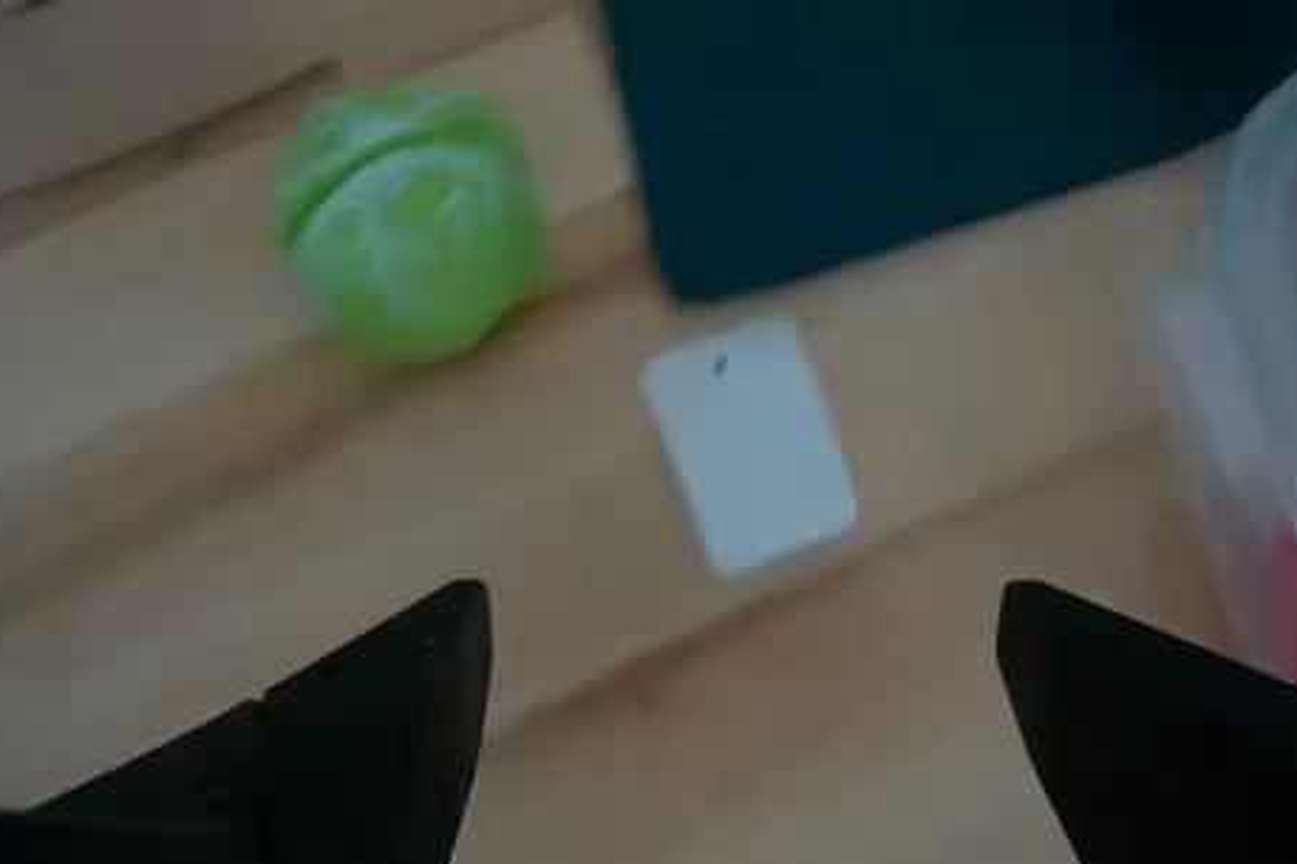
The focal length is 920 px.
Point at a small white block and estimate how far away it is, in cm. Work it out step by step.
Pixel: (751, 446)
Edge pixels: (712, 333), (797, 564)
Size in the image = √((797 − 712)² + (564 − 333)²) = 246 px
Actual size ≈ 5.3 cm
Depth = focal length × actual size / size in the image = 920 × 5.3 / 246 = 19.8 cm
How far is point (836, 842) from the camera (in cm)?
19.6
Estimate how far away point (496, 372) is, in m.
0.196
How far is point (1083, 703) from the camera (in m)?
0.089
